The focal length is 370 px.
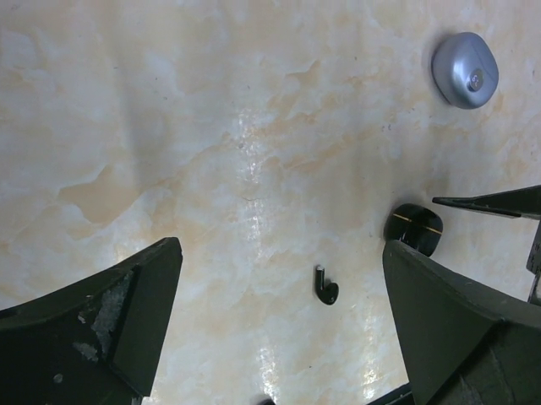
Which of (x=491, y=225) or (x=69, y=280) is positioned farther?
(x=491, y=225)

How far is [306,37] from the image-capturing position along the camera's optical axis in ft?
0.776

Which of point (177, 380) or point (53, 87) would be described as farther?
point (177, 380)

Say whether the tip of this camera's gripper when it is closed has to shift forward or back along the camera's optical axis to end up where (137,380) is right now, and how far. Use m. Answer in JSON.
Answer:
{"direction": "back", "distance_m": 0.041}

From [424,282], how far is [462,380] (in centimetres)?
2.9

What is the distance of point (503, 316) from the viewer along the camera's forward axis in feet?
0.242

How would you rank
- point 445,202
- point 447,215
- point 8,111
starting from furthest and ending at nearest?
point 447,215, point 445,202, point 8,111

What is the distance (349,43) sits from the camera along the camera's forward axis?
25.2 cm

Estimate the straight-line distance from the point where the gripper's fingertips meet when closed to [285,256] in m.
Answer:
0.121

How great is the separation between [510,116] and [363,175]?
18.8 cm

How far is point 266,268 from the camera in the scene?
10.38 inches

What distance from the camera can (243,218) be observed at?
24.6 centimetres

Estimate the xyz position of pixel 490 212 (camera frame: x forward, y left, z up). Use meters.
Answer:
(0.258, -0.159, -0.007)

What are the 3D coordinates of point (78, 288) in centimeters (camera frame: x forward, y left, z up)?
(9.4, 4.9, -2.2)

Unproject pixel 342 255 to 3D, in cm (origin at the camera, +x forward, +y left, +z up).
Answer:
(29.4, -5.8, -4.3)

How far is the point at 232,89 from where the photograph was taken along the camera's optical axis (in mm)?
223

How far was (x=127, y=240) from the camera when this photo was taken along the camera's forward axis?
0.709 ft

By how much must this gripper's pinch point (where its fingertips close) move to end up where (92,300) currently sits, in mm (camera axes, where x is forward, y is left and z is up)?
(-64, 45, -4)

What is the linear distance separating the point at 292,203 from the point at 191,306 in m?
0.098

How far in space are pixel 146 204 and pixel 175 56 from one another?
0.086 m

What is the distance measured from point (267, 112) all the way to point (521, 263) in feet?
1.235

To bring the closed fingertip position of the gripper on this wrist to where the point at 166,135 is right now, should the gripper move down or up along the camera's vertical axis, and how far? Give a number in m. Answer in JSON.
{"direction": "up", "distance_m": 0.058}

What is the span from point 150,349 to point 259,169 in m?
0.147

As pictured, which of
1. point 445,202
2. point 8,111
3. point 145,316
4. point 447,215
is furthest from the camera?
point 447,215

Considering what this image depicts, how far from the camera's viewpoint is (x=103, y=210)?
20.6cm

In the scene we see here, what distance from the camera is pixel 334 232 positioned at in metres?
0.284

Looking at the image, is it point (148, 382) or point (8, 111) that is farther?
point (8, 111)
